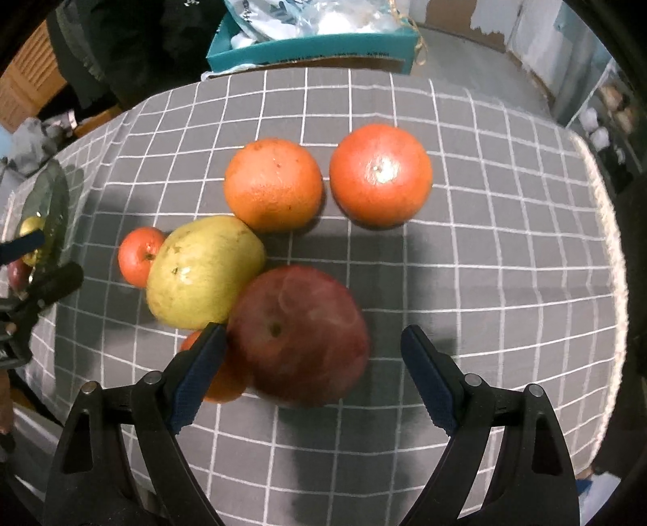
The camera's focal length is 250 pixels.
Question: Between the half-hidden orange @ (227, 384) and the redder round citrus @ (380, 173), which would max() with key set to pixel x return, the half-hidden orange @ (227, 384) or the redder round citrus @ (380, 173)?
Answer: the redder round citrus

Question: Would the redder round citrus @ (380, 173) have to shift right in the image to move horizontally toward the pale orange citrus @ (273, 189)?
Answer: no

